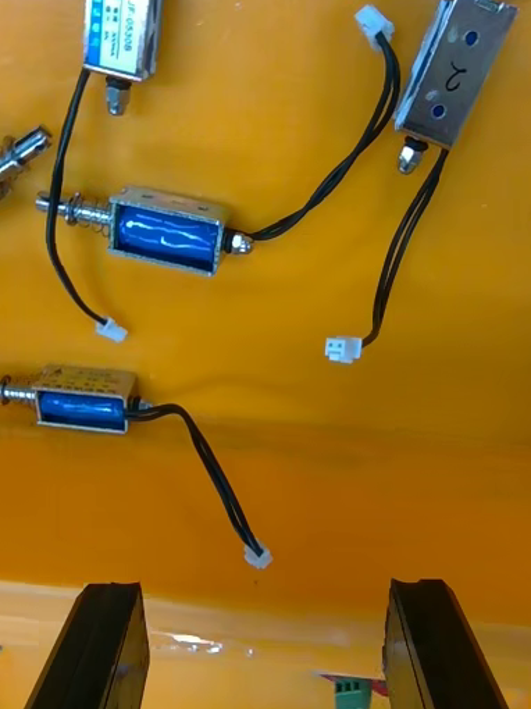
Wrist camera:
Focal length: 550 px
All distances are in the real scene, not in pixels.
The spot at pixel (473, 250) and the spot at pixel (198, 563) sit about 115 mm from each other.
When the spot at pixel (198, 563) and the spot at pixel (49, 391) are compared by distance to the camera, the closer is the spot at pixel (198, 563).
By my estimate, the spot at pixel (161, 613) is 141 mm from the camera.
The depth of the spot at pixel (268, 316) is 167 mm.
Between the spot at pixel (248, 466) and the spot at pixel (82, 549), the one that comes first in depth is the spot at pixel (82, 549).
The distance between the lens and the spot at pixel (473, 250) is 153 mm.
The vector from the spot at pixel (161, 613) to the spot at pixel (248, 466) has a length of 51 mm.
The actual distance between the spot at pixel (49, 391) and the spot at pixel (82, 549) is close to 52 mm.
